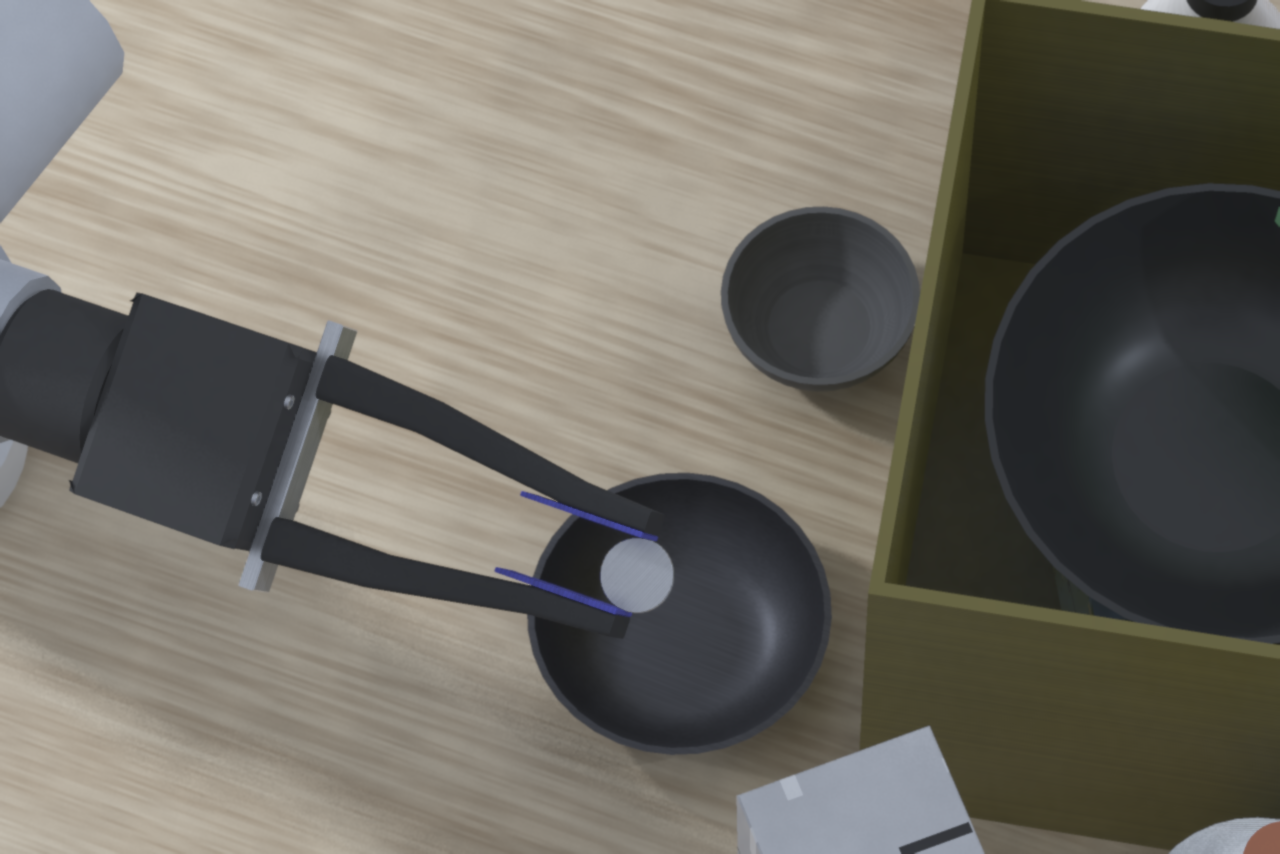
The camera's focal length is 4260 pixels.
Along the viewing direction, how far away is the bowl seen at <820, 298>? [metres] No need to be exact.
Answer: roughly 1.8 m
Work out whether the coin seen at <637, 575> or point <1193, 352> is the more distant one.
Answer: point <1193, 352>
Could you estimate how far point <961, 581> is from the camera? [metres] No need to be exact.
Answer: roughly 1.8 m
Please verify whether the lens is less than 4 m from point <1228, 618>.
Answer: yes
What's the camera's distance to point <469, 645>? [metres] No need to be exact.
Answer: roughly 1.8 m
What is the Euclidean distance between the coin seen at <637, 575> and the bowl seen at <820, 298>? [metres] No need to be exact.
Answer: roughly 0.5 m
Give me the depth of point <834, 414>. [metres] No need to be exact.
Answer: roughly 1.8 m
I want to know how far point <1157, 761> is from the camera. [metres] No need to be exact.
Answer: roughly 1.6 m
